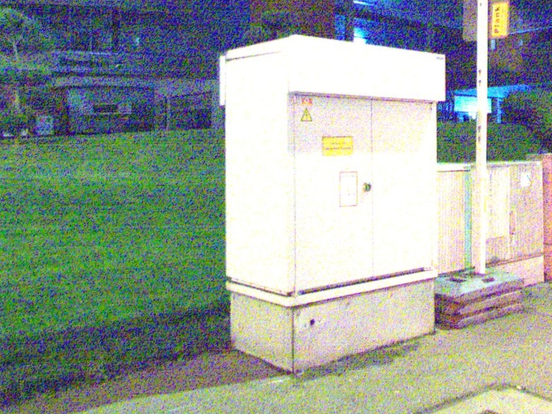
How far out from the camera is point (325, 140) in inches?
158

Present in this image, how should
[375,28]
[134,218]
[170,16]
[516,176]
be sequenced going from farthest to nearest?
[375,28], [170,16], [134,218], [516,176]

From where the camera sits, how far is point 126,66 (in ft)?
166

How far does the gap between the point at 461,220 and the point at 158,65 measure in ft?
158

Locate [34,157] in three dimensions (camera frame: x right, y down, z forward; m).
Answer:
(-3.76, -0.79, 11.15)

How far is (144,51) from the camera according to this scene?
51548mm

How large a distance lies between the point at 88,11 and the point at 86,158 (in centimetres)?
4213

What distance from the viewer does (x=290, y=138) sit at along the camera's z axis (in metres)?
3.90

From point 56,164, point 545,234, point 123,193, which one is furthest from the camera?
point 56,164

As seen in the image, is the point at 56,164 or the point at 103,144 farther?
the point at 103,144

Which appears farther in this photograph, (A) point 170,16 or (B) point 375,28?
(B) point 375,28

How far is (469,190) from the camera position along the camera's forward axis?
5.41m

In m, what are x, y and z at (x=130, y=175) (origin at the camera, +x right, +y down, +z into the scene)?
(-1.92, -0.43, 9.31)

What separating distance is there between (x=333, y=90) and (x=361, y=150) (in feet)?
1.43

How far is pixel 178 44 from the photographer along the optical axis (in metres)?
63.9

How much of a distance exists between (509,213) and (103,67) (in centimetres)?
4771

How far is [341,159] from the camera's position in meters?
4.13

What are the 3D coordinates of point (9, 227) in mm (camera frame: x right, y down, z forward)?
(-2267, 151, 6198)

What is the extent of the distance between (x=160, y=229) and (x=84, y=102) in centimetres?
6192

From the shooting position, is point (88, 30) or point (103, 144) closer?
point (103, 144)

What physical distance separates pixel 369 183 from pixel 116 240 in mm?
2923

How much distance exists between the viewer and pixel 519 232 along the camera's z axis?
5887 mm

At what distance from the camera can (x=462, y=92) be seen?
56060mm
